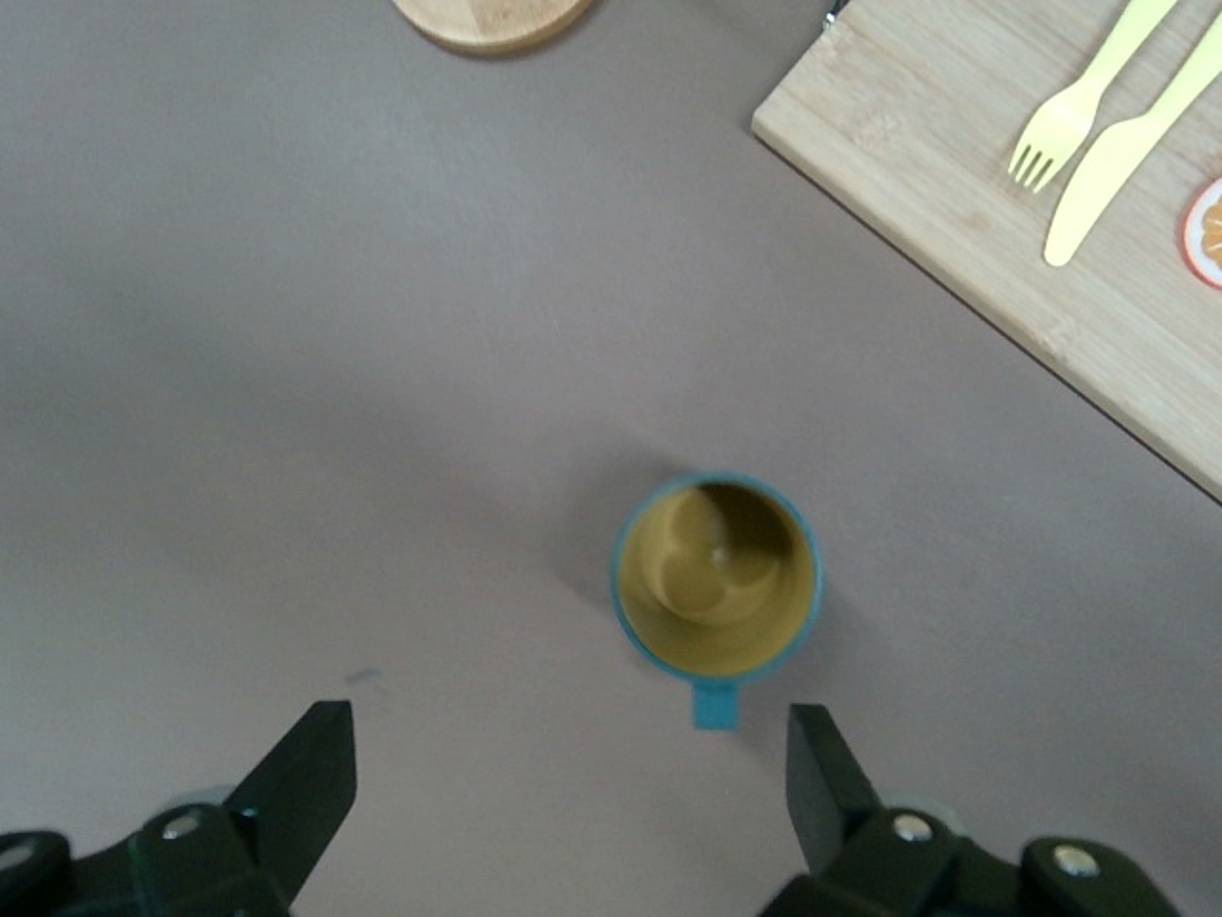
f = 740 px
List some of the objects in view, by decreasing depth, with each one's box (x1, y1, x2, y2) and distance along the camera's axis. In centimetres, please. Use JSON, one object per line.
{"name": "blue mug", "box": [611, 472, 823, 730], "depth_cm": 38.3}
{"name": "wooden cutting board", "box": [754, 0, 1222, 499], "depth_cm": 36.6}
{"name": "yellow fork", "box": [1008, 0, 1176, 193], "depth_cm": 35.2}
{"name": "yellow knife", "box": [1044, 13, 1222, 267], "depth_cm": 35.0}

